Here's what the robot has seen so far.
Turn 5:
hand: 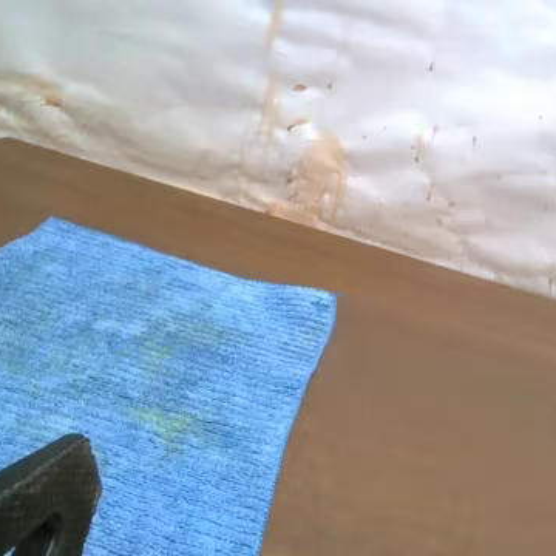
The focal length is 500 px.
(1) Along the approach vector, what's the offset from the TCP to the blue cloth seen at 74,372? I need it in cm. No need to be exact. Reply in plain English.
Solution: The fingertips would draw even with the blue cloth seen at 74,372 after a forward move of 18 cm.
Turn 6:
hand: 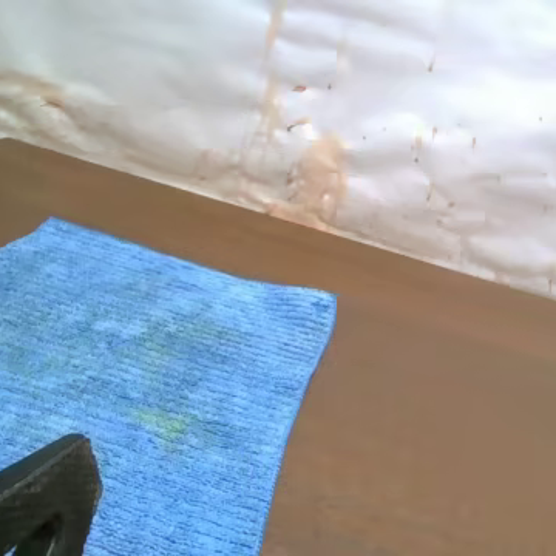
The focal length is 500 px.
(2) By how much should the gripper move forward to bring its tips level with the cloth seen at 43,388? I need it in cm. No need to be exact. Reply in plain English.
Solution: The remaining forward travel before the fingers are even with the cloth seen at 43,388 is 17 cm.
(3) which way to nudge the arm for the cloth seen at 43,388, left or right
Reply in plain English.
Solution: The lateral correction needed for the cloth seen at 43,388 is to the left.
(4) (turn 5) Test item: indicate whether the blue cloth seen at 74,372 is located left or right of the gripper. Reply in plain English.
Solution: With the gripper as reference, the blue cloth seen at 74,372 sits to the left.
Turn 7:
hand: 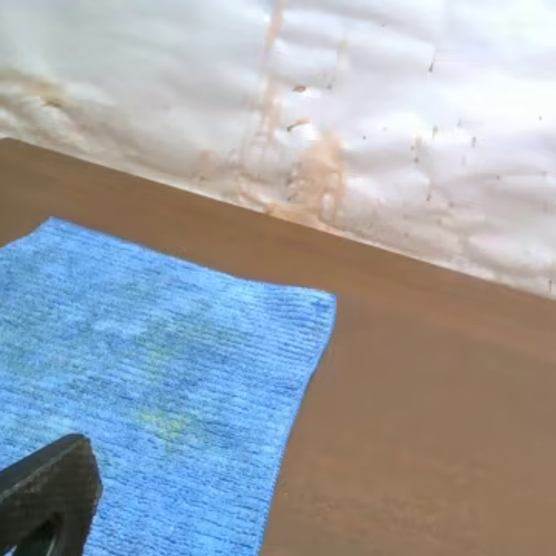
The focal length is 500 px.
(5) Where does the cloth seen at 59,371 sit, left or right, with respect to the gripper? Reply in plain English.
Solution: To grasp the cloth seen at 59,371, the jaws have to slide left.
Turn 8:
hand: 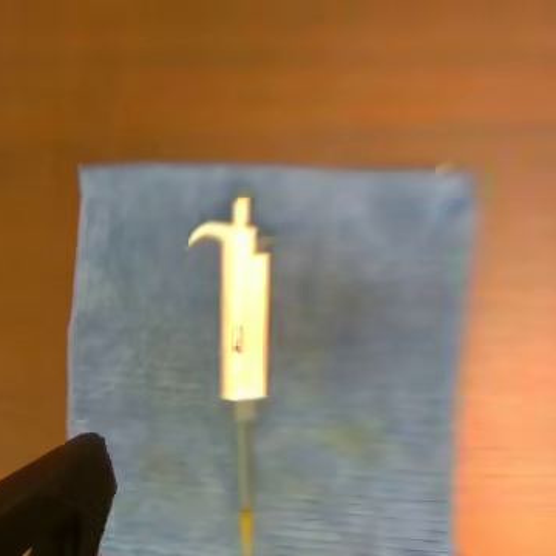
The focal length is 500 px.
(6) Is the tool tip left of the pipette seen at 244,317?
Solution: no
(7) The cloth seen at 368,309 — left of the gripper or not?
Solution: no
